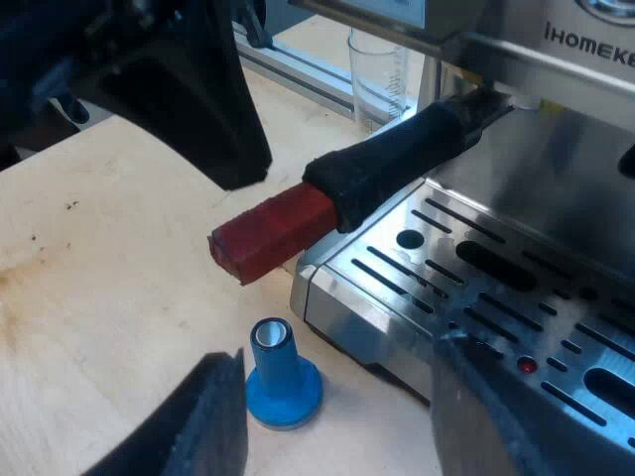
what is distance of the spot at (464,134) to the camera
0.266 m
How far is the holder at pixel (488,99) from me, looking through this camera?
0.275 m
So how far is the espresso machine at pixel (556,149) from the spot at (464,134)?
0.122 m
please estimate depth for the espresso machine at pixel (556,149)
0.362 m
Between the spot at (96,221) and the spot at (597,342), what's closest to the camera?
the spot at (597,342)
